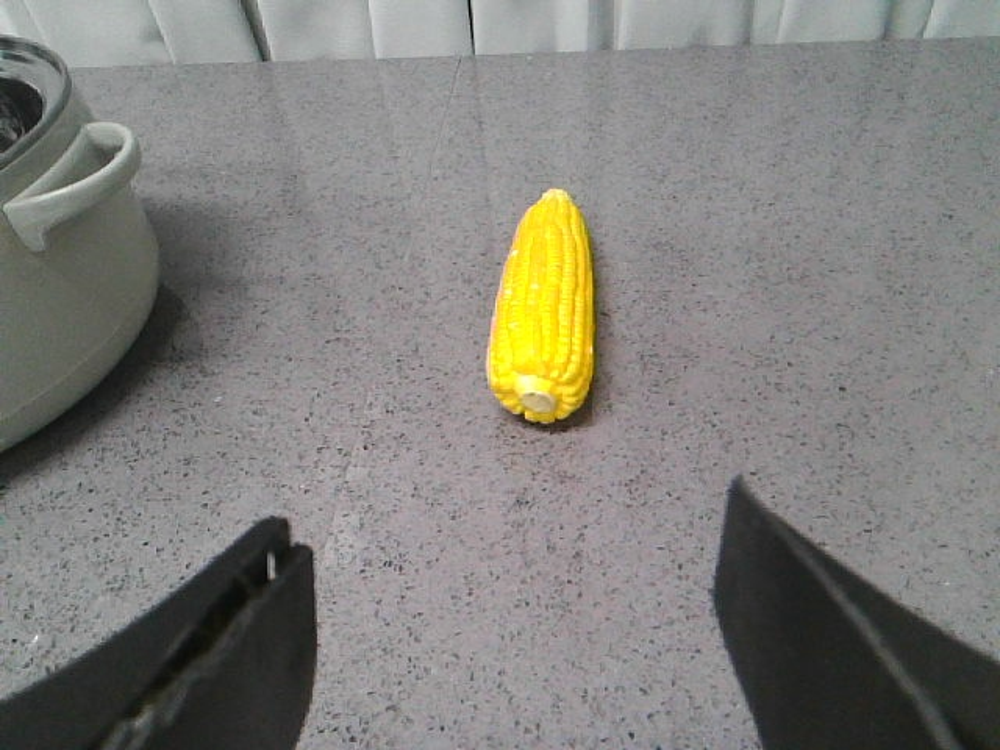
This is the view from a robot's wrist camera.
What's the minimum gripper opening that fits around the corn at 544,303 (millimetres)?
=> 51 mm
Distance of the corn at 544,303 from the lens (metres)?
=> 0.373 m
